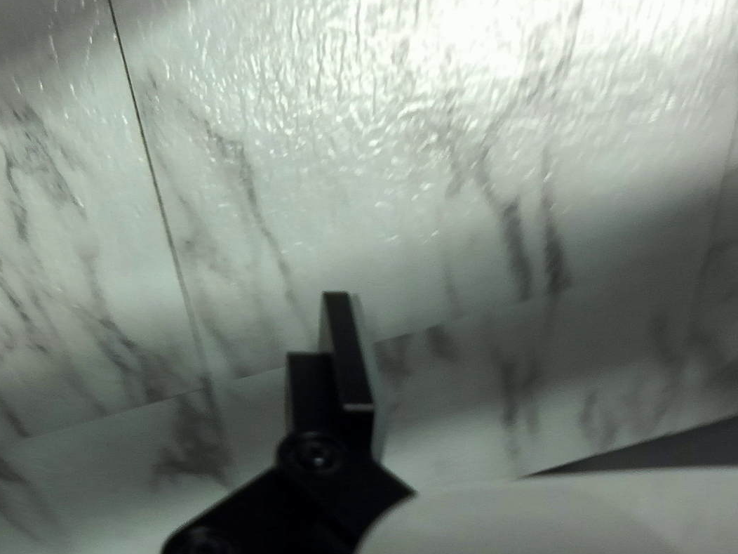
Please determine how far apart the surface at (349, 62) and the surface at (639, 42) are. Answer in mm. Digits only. 146
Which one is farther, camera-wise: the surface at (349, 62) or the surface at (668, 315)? surface at (668, 315)
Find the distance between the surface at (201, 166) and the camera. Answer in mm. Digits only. 337
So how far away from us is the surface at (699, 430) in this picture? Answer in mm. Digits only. 574
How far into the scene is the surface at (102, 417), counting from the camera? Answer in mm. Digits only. 390
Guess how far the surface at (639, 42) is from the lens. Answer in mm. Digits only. 385
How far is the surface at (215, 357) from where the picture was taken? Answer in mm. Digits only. 395
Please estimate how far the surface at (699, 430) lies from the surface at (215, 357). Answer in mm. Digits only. 371
